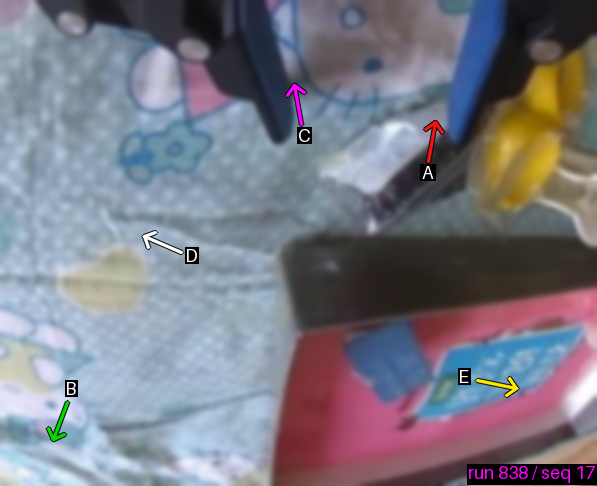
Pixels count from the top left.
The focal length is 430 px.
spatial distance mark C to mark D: 72 millimetres
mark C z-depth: 126 millimetres
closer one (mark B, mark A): Mark A
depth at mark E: 280 millimetres
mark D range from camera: 144 millimetres
